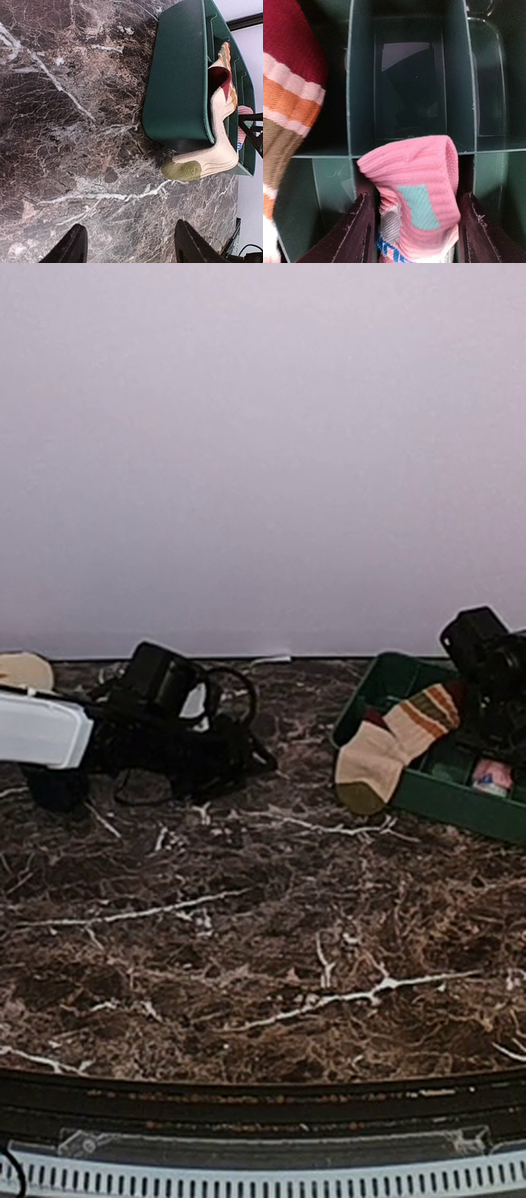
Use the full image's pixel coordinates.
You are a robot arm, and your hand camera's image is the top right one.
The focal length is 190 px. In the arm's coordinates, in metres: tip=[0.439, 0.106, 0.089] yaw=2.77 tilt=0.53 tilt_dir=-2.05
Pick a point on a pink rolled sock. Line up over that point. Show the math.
Pink rolled sock: at (415, 192)
Where the gripper would land: (417, 198)
Gap right in the picture ~ -0.001 m
Gap up in the picture ~ 0.004 m
Picture right, in the arm's axes = (cos(yaw), sin(yaw)) = (cos(2.77), sin(2.77)) = (-0.932, 0.363)
Picture up, in the arm's axes = (-sin(yaw), cos(yaw)) = (-0.363, -0.932)
Move = gap right * picture right + gap up * picture up = -0.001 * (-0.932, 0.363) + 0.004 * (-0.363, -0.932) = (-0.001, -0.004) m
Target = tip + move = (0.439, 0.106) + (-0.001, -0.004) = (0.438, 0.102) m
Distance to move = sqrt((-0.001)**2 + (-0.004)**2) = 0.004 m
Lined up to begin with (within 0.02 m)? 0.004 < 0.02, so yes
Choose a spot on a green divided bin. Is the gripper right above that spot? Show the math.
Green divided bin: at (519, 82)
Where the gripper would land: (417, 198)
Gap right in the picture ~ 0.083 m
Gap up in the picture ~ 0.065 m
Picture right, in the arm's axes = (cos(yaw), sin(yaw)) = (cos(2.77), sin(2.77)) = (-0.932, 0.363)
Picture up, in the arm's axes = (-sin(yaw), cos(yaw)) = (-0.363, -0.932)
Move = gap right * picture right + gap up * picture up = 0.083 * (-0.932, 0.363) + 0.065 * (-0.363, -0.932) = (-0.101, -0.030) m
Target = tip + move = (0.439, 0.106) + (-0.101, -0.030) = (0.338, 0.076) m
Distance to move = sqrt((-0.101)**2 + (-0.030)**2) = 0.105 m
Lined up (within 0.02 m)? 0.105 >= 0.02, so no
